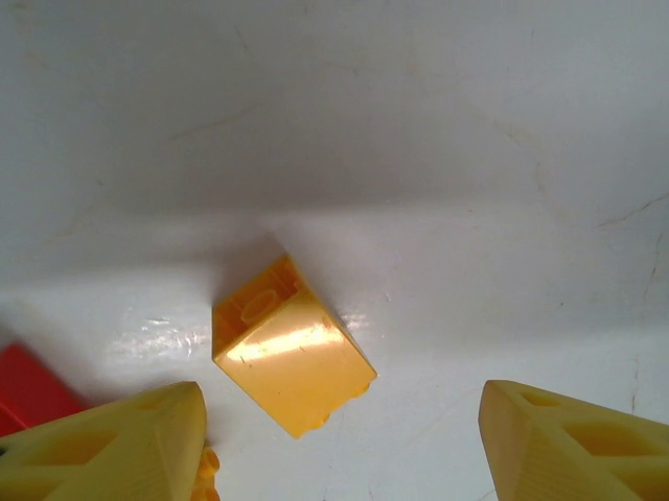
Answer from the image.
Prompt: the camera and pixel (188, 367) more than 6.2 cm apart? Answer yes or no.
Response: yes

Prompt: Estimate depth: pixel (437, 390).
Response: I'd say 17.4 cm.

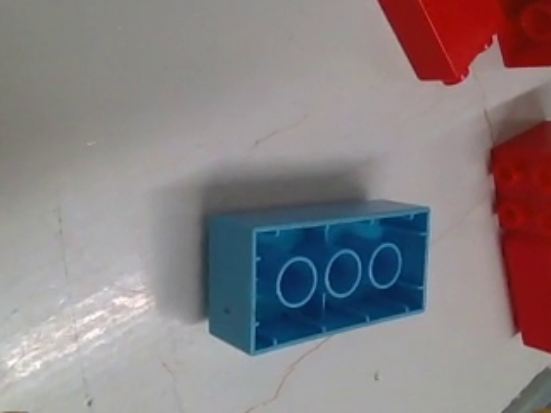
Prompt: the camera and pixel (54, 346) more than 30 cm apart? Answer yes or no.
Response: no

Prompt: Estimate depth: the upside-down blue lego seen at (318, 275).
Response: I'd say 17.8 cm.

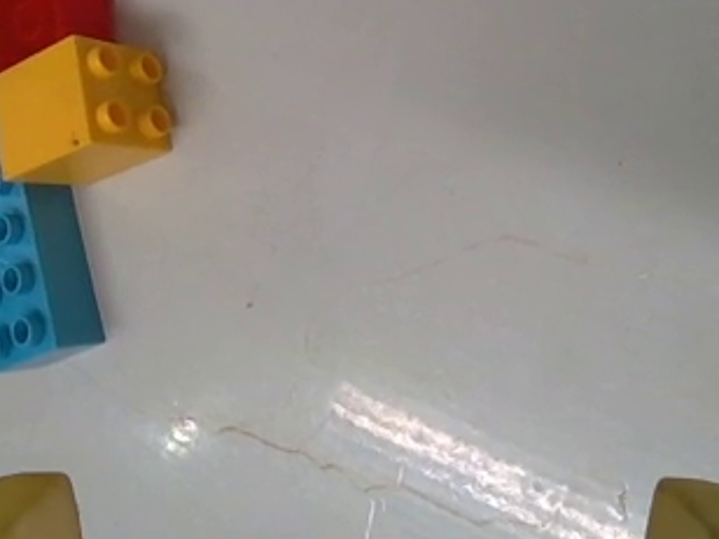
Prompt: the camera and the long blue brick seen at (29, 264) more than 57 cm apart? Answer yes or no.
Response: no

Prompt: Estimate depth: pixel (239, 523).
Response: I'd say 26.1 cm.

